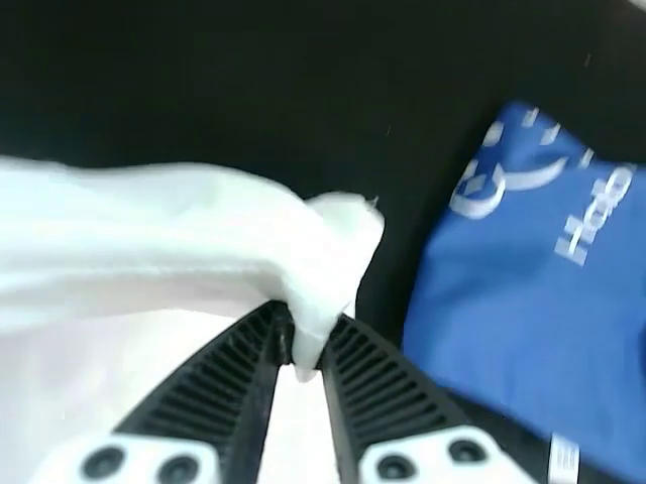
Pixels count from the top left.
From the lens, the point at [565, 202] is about 248 millimetres away.
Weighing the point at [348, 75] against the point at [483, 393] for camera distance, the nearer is the point at [483, 393].
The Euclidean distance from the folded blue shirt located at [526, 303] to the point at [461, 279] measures 35 millimetres.
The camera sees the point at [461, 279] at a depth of 229 millimetres.
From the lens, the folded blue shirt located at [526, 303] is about 231 millimetres away.
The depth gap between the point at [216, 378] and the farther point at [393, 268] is 151 millimetres.
